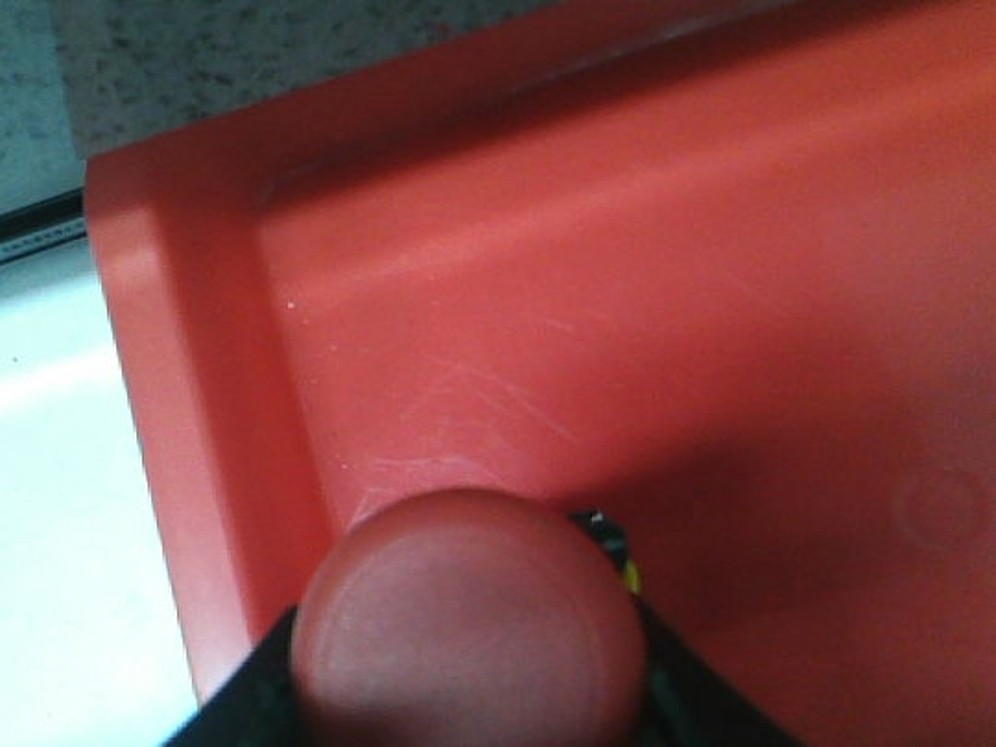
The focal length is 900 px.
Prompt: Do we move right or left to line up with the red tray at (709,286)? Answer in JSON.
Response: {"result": "right"}

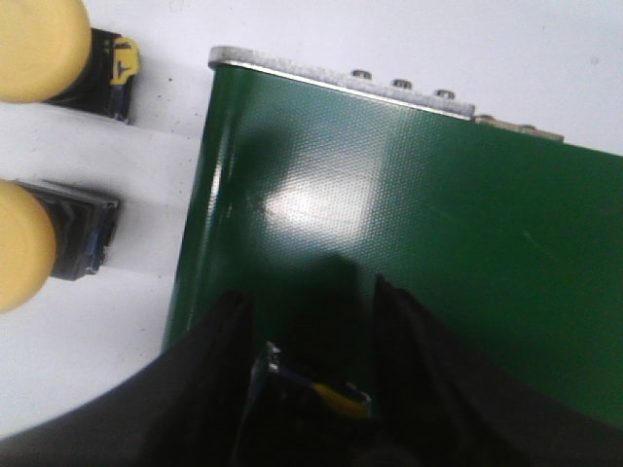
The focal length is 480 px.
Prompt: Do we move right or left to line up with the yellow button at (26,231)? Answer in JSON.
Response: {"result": "left"}

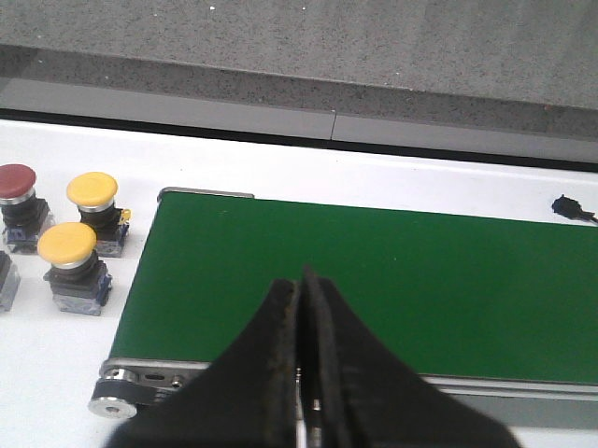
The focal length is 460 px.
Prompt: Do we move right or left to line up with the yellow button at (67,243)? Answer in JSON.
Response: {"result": "left"}

